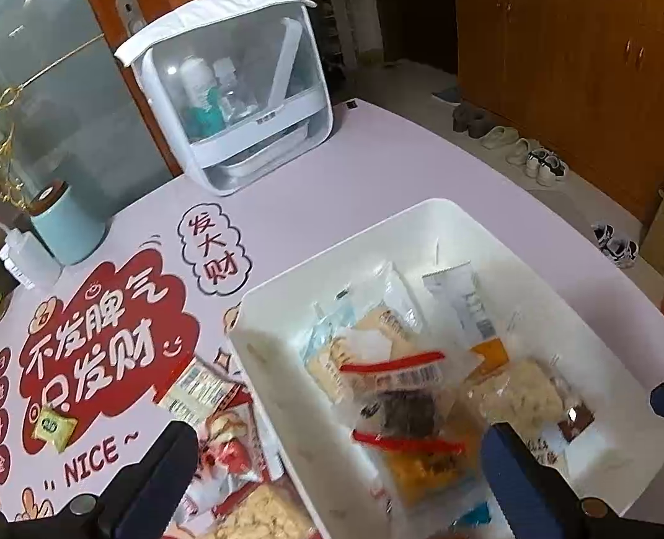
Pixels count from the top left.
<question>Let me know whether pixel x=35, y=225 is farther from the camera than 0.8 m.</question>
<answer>no</answer>
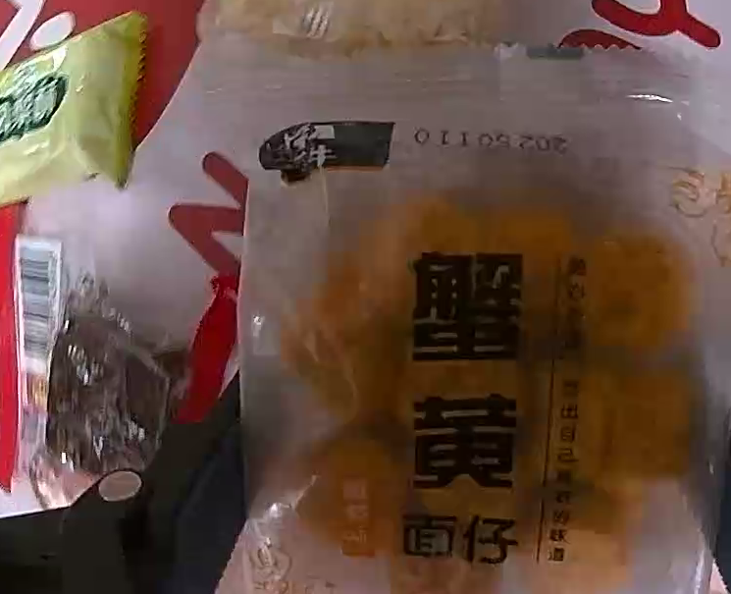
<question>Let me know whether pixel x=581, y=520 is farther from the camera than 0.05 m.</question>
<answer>yes</answer>
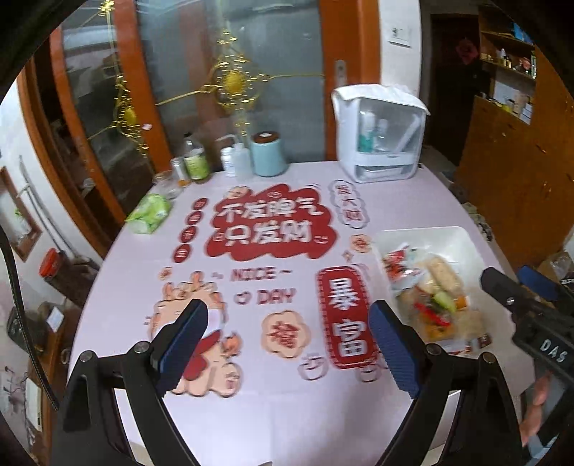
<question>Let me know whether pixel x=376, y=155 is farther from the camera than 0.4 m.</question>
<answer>yes</answer>
